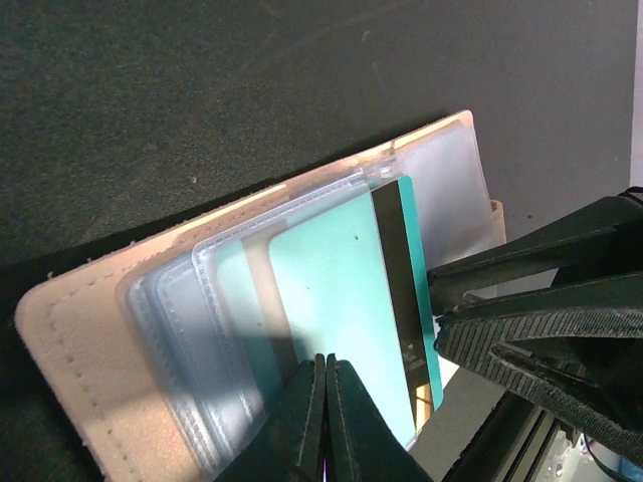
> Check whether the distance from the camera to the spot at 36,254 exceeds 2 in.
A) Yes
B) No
A
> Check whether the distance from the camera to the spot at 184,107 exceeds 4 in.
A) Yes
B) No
B
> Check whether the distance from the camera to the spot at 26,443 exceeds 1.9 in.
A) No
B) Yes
B
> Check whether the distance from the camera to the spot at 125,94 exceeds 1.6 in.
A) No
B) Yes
B
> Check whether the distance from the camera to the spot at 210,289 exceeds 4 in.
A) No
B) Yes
A
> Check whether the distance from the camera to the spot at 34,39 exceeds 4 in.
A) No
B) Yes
A
